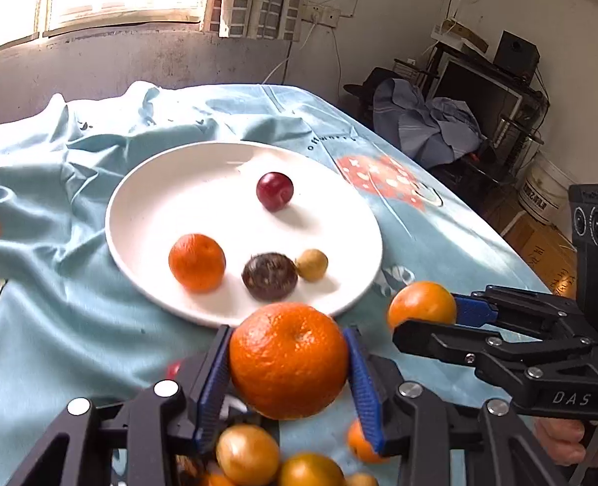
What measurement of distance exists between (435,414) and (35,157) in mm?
421

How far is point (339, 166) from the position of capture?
1.383ft

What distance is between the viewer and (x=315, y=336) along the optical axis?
0.10m

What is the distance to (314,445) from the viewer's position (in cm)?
16.6

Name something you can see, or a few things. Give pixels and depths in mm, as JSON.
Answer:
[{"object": "large bumpy mandarin", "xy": [288, 361], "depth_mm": 91}, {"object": "small mandarin", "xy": [196, 262], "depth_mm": 207}, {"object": "small tan fruit", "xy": [312, 264], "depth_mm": 249}, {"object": "white plate", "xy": [125, 257], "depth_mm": 201}, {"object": "dark wrinkled fruit", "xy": [270, 275], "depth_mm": 227}, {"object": "red plum", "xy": [274, 191], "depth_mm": 302}]

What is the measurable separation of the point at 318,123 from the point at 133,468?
0.53m

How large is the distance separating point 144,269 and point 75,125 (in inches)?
12.91

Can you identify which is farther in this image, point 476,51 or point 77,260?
point 476,51

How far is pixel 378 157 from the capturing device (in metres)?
0.47

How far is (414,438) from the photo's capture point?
57mm

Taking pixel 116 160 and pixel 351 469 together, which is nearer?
pixel 351 469

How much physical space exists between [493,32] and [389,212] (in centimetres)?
143.0

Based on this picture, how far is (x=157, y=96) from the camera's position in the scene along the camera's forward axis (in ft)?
1.61

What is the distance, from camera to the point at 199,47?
861mm

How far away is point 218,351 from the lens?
0.10 metres

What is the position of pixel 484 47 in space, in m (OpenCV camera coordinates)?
(0.912, -0.961, 1.041)

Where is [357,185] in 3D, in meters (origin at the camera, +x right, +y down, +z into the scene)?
(0.079, -0.077, 0.396)

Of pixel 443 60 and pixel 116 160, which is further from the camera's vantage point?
pixel 443 60
